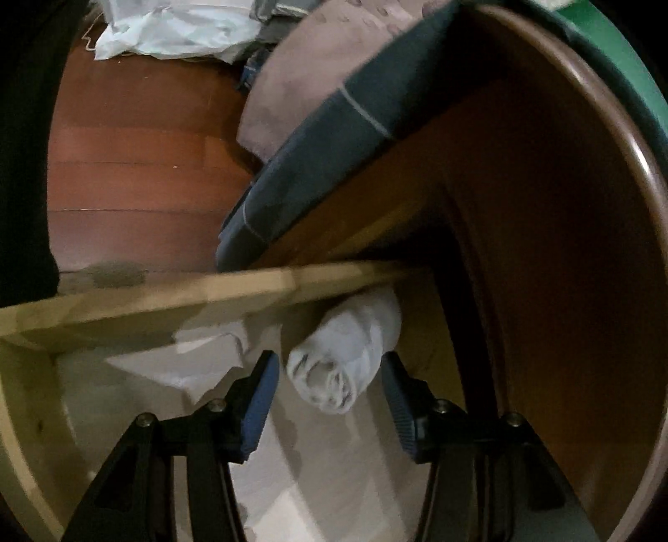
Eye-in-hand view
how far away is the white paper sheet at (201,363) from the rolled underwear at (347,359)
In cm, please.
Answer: Roughly 8.7 centimeters.
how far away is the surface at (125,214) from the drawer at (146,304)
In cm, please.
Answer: Roughly 40.6 centimeters.
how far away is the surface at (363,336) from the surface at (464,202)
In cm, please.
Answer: Roughly 10.0 centimeters.
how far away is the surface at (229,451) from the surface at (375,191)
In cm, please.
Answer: Roughly 12.5 centimeters.
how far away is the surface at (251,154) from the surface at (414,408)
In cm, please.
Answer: Roughly 63.8 centimeters.
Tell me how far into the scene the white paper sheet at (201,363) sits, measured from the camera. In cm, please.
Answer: Roughly 13.4 centimeters.
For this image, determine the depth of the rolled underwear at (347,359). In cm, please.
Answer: Roughly 14.5 centimeters.
